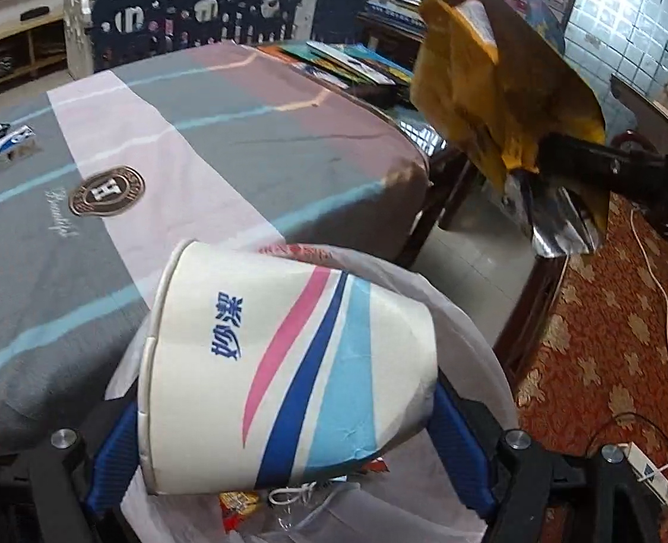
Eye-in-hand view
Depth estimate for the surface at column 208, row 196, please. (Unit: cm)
~33.2 cm
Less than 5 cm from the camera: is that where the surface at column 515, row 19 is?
No
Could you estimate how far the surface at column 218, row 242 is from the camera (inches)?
~11.7 in
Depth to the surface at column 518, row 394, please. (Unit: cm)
~38.2 cm
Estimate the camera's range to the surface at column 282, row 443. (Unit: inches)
~3.4 in
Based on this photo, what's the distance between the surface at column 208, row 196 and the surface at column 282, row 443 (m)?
~0.292 m
